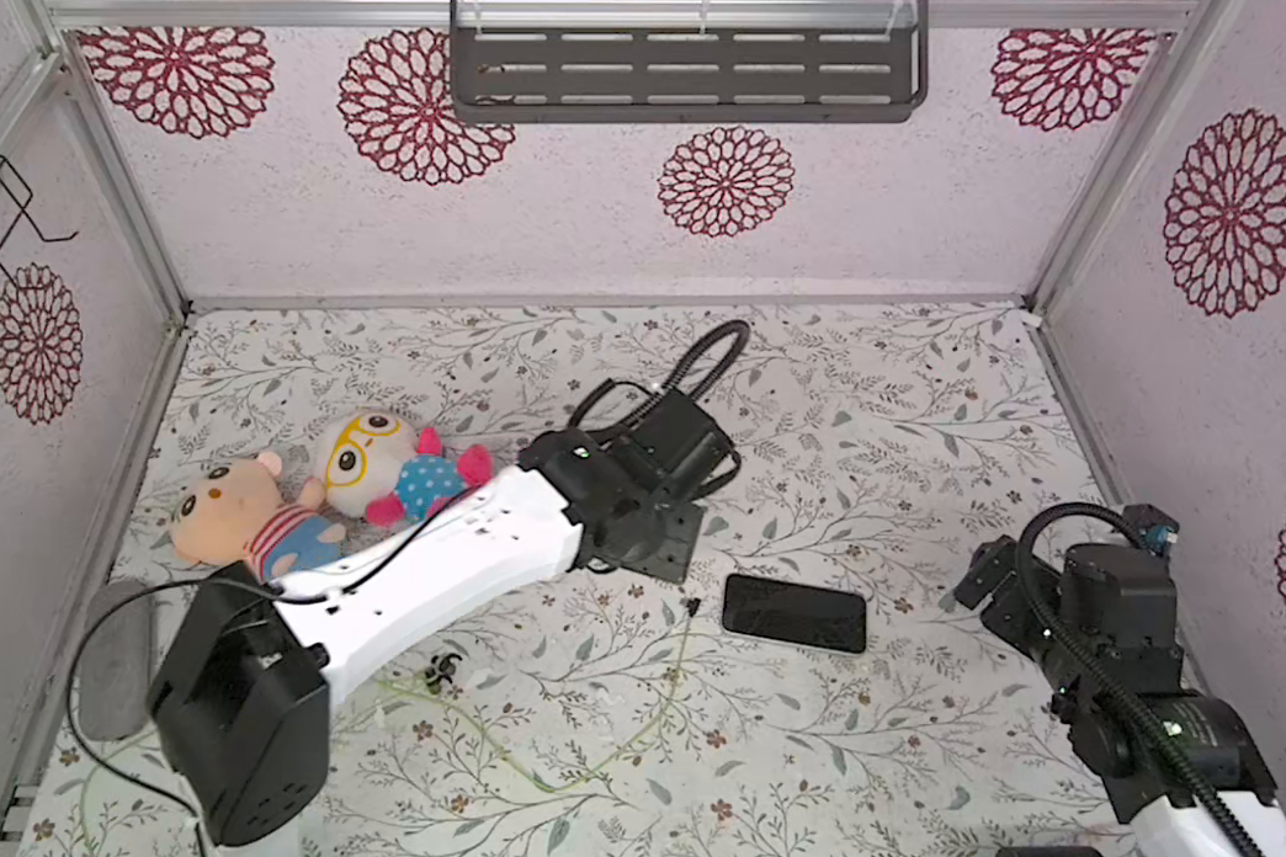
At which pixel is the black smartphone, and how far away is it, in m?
(745, 599), 0.966 m
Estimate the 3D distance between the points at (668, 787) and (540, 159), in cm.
71.4
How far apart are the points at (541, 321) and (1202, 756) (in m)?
0.86
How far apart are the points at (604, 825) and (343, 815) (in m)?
0.23
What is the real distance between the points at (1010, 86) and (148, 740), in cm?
114.3
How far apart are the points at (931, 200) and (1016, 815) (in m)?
0.71
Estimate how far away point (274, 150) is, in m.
1.10
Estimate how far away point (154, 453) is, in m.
1.09
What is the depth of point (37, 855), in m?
0.81
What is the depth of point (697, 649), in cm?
93.2
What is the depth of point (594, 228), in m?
1.20
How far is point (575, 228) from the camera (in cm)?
119.9
